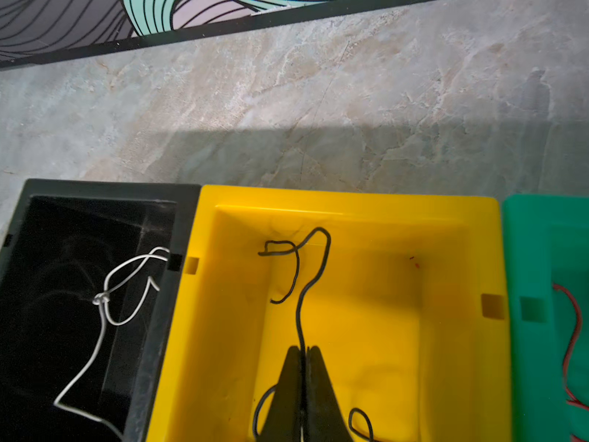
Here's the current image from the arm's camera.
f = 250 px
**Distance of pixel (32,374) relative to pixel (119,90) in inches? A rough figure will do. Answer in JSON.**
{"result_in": 10}

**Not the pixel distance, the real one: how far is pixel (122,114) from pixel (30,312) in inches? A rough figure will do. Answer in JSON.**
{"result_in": 8}

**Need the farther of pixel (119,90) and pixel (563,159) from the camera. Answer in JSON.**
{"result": "pixel (119,90)"}

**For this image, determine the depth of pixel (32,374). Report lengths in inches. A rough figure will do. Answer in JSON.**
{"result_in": 6}

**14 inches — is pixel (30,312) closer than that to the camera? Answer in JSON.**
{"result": true}

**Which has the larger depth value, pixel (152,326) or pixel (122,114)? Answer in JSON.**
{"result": "pixel (122,114)"}

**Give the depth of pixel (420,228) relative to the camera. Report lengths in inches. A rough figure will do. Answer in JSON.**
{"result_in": 4}

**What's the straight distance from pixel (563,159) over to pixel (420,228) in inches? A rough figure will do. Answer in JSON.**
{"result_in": 5}

